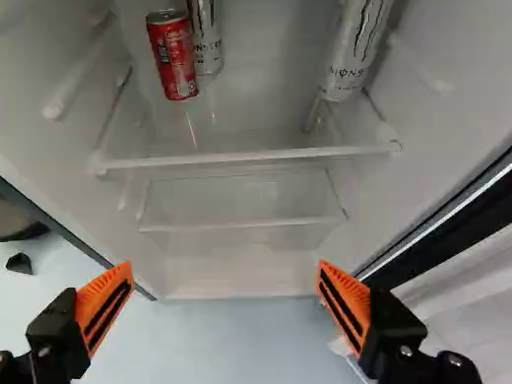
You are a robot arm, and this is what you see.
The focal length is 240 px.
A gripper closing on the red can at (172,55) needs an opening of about 5.4 cm.
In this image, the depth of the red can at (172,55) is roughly 31.2 cm.
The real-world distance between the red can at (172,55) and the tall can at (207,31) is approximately 8.7 cm.
